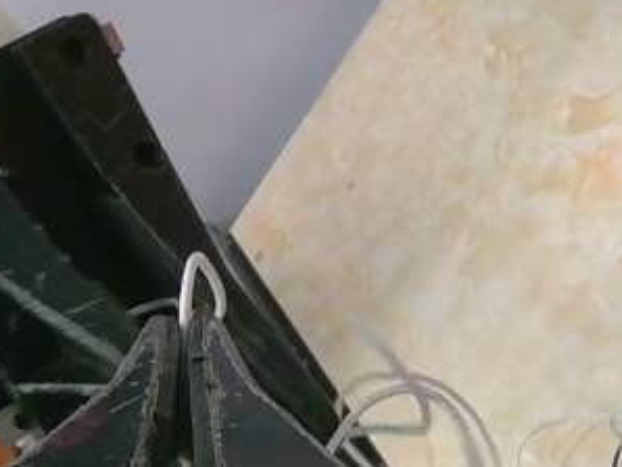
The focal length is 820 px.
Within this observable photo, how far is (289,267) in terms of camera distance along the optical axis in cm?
70.7

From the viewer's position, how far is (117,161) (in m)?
0.193

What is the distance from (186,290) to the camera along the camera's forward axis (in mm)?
175

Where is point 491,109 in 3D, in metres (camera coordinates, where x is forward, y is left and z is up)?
(0.590, -0.124, 0.087)

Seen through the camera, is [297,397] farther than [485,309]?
No

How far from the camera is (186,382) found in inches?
4.47

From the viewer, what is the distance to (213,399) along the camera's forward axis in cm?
10.3

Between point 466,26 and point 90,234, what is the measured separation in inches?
20.57

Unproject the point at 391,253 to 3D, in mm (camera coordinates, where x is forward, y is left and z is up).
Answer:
(607, -57, -14)

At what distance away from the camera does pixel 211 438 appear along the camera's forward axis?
0.297 ft

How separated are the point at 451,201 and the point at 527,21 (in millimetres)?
143

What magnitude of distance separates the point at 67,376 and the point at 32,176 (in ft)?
0.165

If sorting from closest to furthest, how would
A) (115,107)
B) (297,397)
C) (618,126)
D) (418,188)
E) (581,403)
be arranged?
(297,397)
(115,107)
(581,403)
(618,126)
(418,188)

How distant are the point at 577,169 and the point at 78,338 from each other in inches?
15.47

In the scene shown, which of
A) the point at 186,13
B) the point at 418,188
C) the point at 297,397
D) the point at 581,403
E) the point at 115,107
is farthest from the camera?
the point at 186,13

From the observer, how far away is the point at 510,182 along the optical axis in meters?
0.542

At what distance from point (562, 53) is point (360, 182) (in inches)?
7.51

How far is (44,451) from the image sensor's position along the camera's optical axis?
84 mm

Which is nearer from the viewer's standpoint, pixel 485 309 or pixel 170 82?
pixel 485 309

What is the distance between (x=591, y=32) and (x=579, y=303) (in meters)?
0.192

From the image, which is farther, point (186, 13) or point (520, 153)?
point (186, 13)

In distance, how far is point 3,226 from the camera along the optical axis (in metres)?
0.180

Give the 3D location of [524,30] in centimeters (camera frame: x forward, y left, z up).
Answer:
(60.2, -15.1, 14.5)
